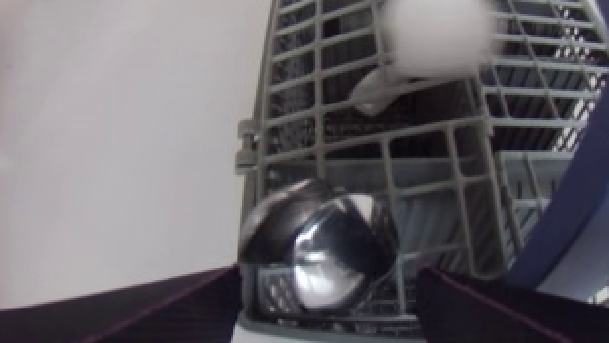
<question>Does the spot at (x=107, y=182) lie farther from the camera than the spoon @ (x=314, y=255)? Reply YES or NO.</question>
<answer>YES</answer>
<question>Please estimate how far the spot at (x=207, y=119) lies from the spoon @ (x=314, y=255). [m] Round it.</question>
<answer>approx. 0.22 metres</answer>
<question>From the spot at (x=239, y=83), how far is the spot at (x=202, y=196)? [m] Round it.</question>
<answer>approx. 0.09 metres</answer>
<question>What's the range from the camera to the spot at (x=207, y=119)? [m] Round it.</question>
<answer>approx. 0.31 metres</answer>
